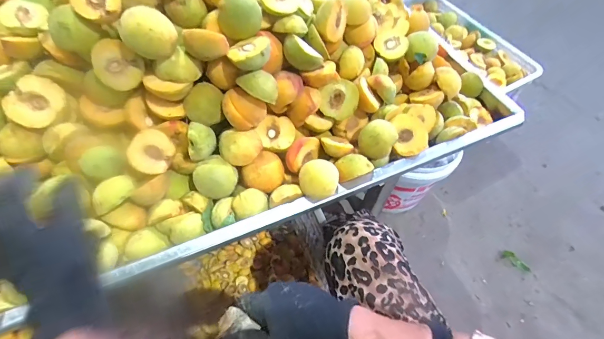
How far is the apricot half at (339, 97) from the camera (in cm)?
53.5
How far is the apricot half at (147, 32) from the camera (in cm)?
40.4
